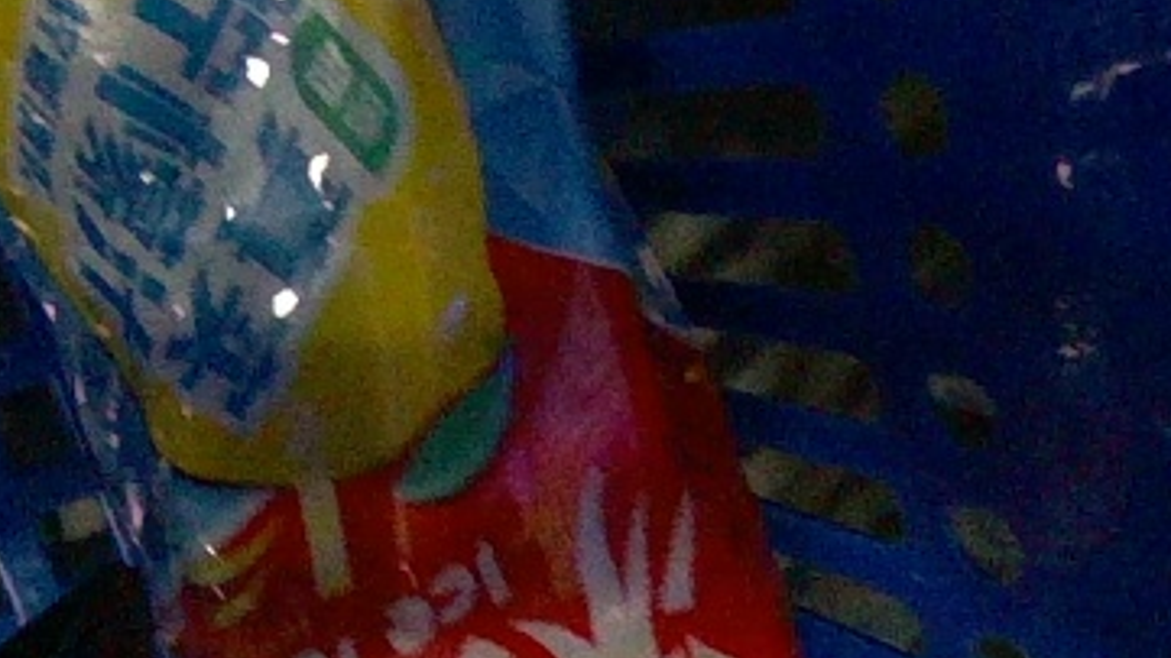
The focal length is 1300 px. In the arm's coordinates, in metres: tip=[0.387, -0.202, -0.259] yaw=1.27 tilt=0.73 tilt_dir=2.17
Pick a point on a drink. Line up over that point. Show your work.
Drink: pixel (458, 607)
Where the gripper would land: (580, 589)
Gap right in the image ≈ -0.010 m
Gap up in the image ≈ -0.001 m
Image right, in the arm's axes = (cos(yaw), sin(yaw)) = (cos(1.27), sin(1.27)) = (0.296, 0.955)
Image up, in the arm's axes = (-sin(yaw), cos(yaw)) = (-0.955, 0.296)
Move = gap right * image right + gap up * image up = -0.010 * (0.296, 0.955) + (-0.001) * (-0.955, 0.296) = (-0.002, -0.010) m
Goal = tip + move = (0.387, -0.202) + (-0.002, -0.010) = (0.385, -0.212) m
Length of the move = sqrt((-0.002)^2 + (-0.010)^2) = 0.010 m
Lined up before the move (within 0.02 m)? 0.010 < 0.02, so yes
